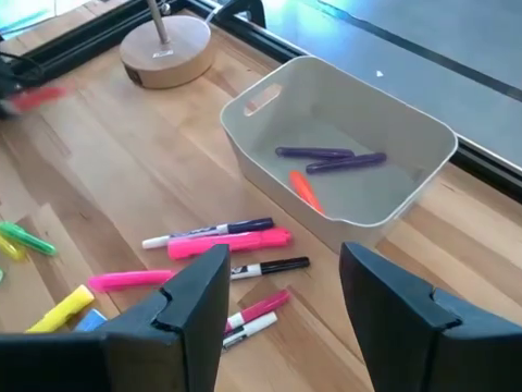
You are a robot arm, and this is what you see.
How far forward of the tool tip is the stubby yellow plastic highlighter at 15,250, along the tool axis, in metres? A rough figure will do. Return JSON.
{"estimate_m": 0.24}

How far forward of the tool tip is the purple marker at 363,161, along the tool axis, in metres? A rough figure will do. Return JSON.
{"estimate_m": 0.28}

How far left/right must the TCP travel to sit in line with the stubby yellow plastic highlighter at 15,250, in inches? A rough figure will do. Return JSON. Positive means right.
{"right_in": -11}

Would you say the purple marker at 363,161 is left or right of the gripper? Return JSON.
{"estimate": "right"}

